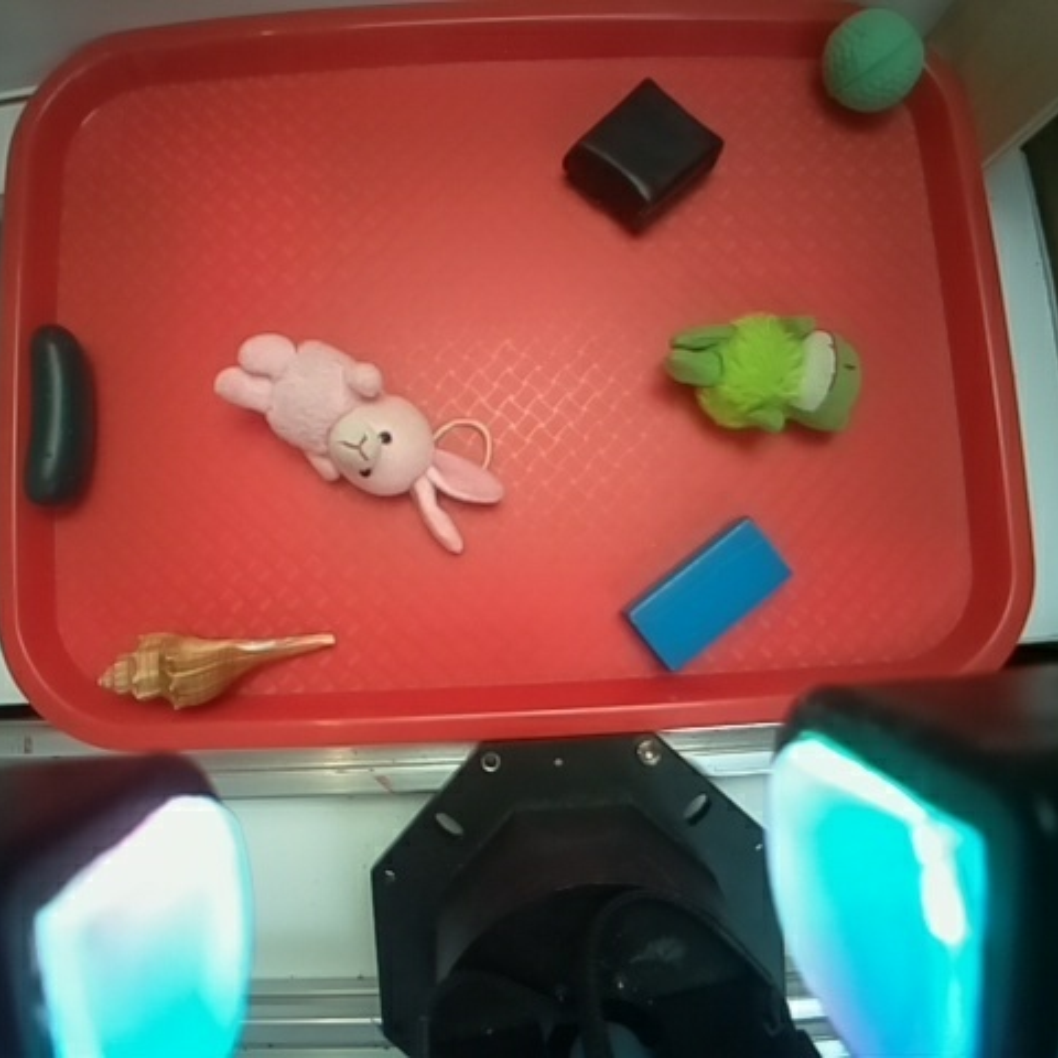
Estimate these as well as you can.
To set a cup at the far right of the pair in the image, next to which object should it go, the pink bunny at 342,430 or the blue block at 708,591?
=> the blue block
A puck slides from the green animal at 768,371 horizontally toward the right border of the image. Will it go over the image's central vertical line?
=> no
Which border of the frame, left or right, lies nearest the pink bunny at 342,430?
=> left
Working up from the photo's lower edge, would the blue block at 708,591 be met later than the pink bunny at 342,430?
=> no
